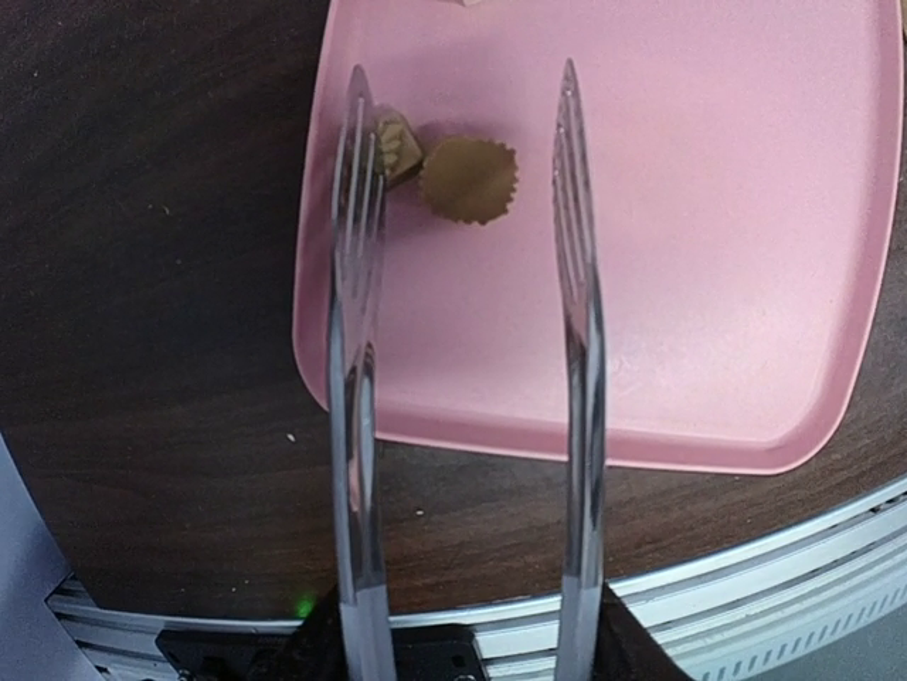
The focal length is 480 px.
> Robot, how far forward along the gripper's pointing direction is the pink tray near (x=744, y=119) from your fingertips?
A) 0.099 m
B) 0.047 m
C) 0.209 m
A
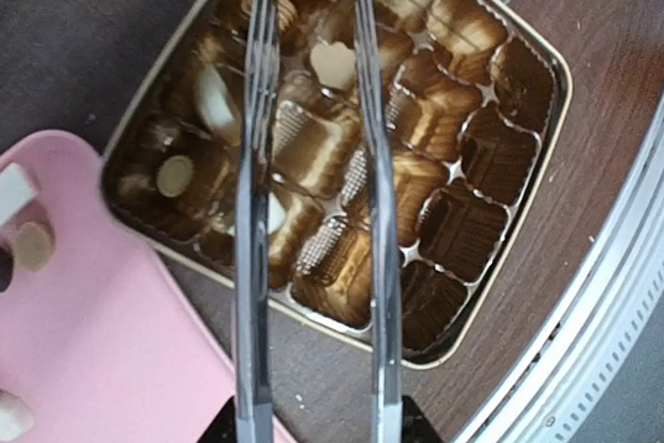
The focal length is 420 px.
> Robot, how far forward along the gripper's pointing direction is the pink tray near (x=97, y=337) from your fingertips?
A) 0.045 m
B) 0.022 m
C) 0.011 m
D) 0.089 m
D
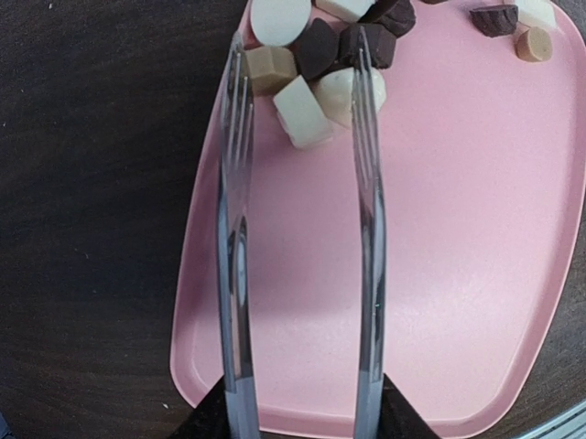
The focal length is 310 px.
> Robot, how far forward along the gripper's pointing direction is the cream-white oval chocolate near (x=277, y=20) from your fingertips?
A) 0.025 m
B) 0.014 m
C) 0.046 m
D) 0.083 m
D
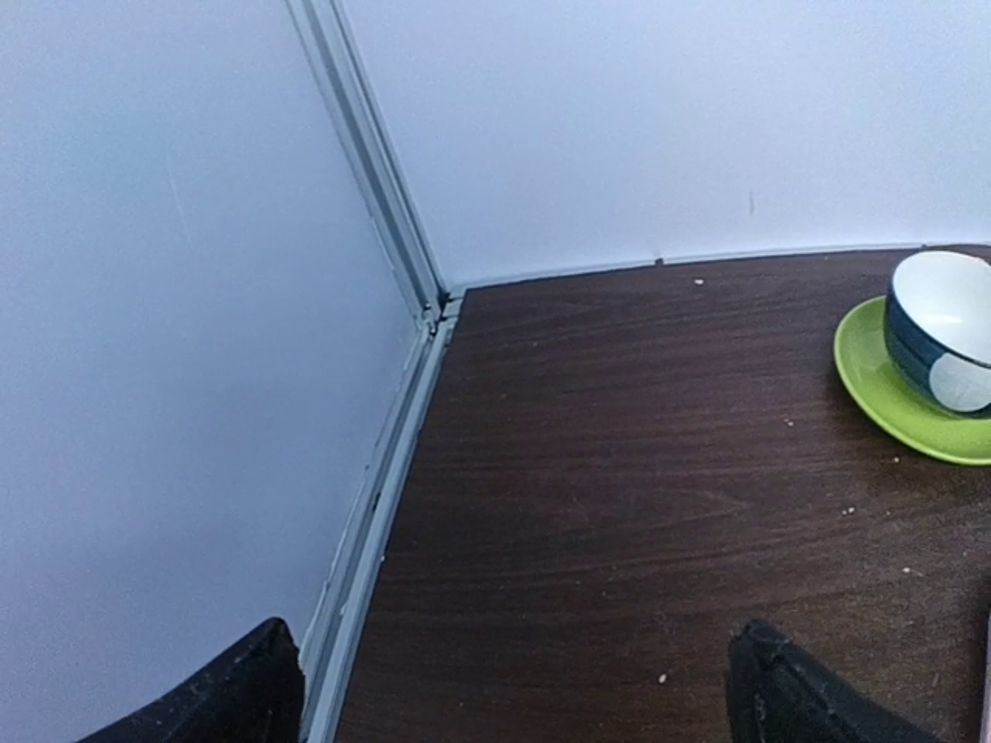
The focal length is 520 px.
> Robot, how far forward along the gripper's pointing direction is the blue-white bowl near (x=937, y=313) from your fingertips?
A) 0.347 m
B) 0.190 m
B
